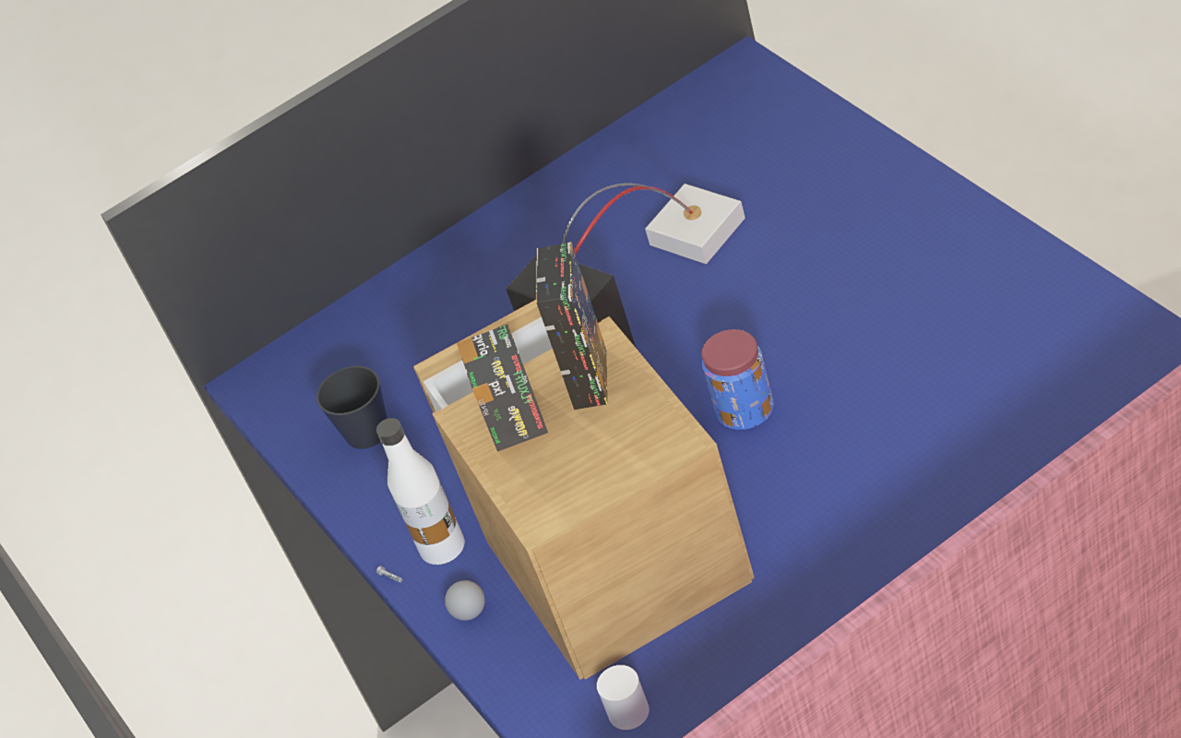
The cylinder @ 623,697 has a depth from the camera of 2.35 meters.
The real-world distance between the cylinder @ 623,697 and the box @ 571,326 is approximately 0.43 meters.
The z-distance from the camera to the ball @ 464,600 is 2.52 meters.
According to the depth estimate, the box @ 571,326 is 2.31 meters from the camera.
